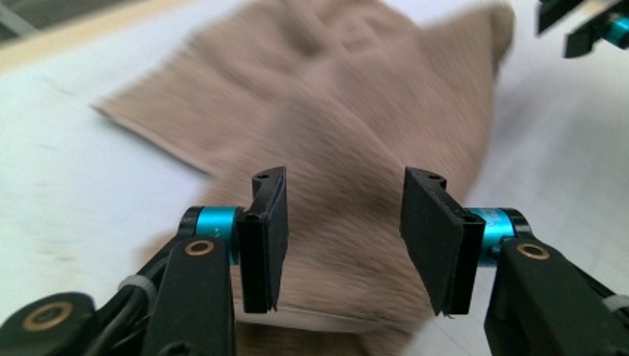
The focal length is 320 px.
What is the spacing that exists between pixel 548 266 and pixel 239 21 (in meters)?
0.36

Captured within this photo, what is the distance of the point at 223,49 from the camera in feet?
1.03

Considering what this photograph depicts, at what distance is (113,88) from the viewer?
275 mm

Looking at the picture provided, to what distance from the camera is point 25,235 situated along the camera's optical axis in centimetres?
19.7

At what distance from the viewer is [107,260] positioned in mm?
191

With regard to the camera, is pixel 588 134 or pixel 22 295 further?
pixel 588 134

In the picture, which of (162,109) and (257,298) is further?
(162,109)

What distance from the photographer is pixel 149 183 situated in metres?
0.22

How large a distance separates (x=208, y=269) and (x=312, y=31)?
0.993 feet

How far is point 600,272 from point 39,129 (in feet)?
1.34

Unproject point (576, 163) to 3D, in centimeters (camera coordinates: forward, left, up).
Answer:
(26.0, -21.3, 1.2)

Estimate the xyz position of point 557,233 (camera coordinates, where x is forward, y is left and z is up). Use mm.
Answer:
(222, -169, -39)

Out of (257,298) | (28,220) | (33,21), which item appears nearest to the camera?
(257,298)

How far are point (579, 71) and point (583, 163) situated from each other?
133 mm

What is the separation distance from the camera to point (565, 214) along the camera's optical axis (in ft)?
0.76

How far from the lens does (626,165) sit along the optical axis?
262 mm

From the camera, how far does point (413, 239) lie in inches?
3.74
